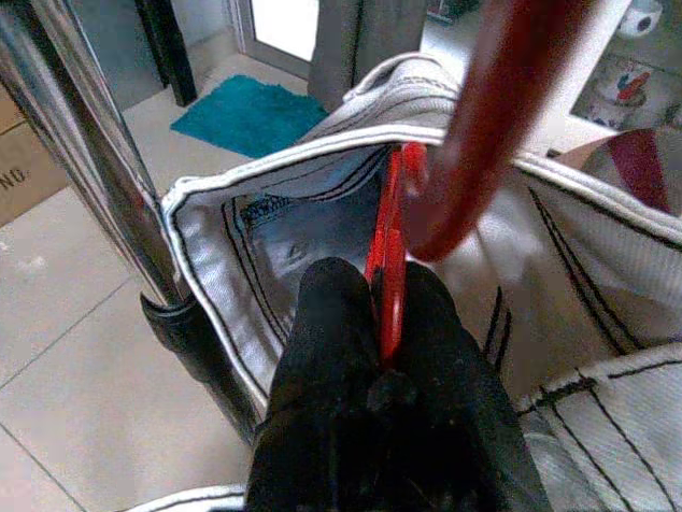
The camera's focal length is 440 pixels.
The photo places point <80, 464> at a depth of 80.5 centimetres.
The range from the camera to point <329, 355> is 6.3 centimetres.
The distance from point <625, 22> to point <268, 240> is 66.5 centimetres.
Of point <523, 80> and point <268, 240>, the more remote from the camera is point <268, 240>.
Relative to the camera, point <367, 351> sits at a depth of 6.5 centimetres.
